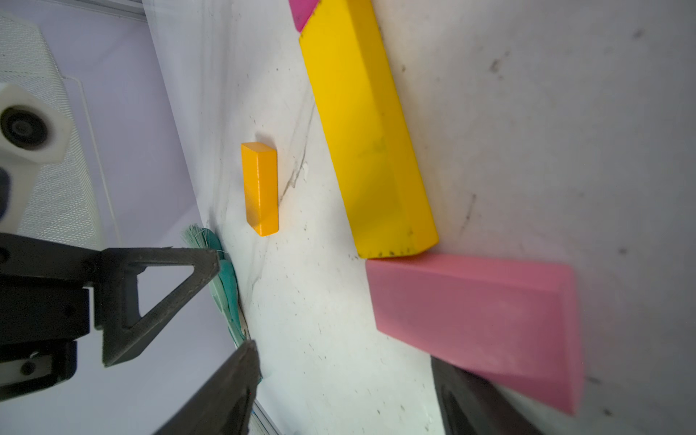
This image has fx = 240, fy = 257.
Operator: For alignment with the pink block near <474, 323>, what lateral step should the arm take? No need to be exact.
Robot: 4 cm right
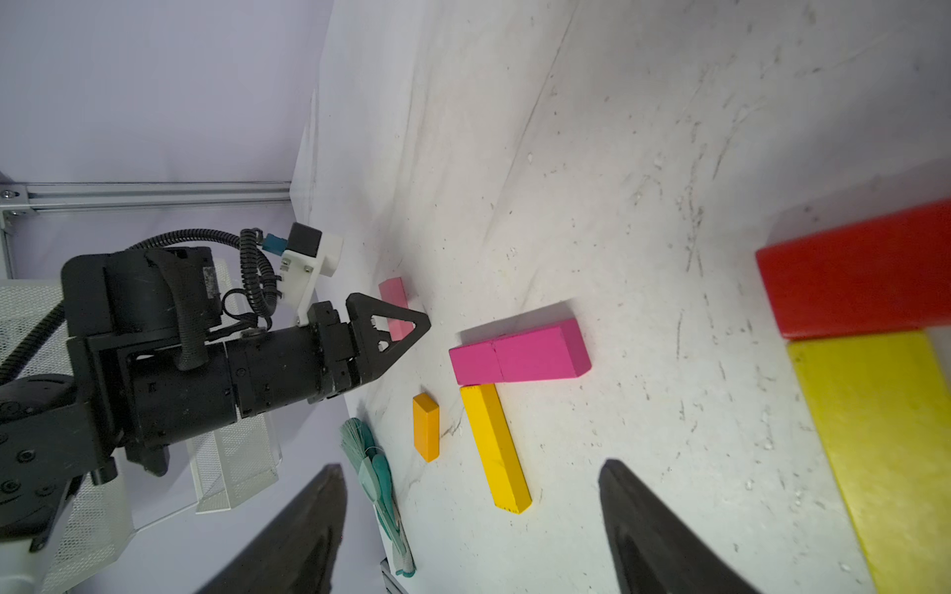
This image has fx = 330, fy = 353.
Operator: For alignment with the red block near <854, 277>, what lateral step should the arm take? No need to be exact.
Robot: 11 cm right
